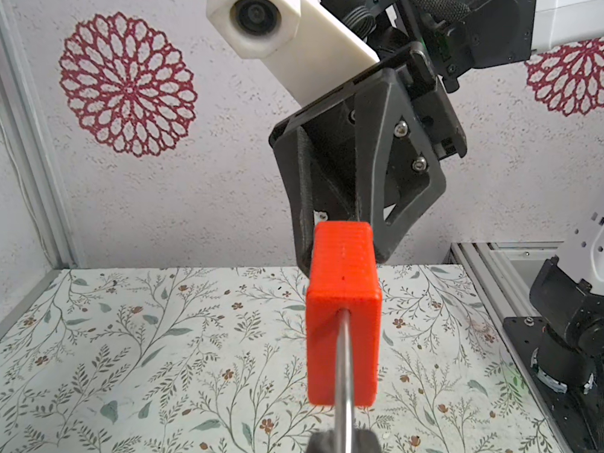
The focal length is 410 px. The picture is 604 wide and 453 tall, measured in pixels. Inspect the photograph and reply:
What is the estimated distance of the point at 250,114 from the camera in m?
0.69

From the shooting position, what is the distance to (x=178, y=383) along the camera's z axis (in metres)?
0.53

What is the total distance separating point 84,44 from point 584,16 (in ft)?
2.18

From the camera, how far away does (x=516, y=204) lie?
0.74 m

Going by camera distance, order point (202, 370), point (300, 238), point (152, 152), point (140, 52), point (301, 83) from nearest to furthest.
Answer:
point (300, 238)
point (301, 83)
point (202, 370)
point (140, 52)
point (152, 152)

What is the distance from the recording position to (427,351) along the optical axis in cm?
54.7

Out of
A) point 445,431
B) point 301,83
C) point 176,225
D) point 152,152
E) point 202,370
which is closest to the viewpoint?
point 301,83

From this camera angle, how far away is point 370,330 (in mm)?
110

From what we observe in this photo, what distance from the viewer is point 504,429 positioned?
0.44 meters

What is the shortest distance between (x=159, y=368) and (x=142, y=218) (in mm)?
313

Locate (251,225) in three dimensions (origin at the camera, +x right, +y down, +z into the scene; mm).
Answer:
(-92, -2, 776)

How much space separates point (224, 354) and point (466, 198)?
49.3 cm

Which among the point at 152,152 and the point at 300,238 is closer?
the point at 300,238

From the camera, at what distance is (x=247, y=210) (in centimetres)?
76.3

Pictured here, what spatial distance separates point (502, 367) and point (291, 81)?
18.50 inches

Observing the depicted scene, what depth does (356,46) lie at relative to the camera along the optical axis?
20.6 cm

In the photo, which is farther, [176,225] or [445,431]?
[176,225]

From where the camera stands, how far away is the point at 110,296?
0.68 m

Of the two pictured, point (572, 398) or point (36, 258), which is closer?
point (572, 398)

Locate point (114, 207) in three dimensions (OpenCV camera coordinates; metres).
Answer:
(-0.332, -0.033, 0.769)

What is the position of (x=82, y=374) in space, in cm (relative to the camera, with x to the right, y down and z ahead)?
(-27.2, 17.5, 54.6)

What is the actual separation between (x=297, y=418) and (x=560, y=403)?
0.31m

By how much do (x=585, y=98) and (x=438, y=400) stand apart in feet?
1.76
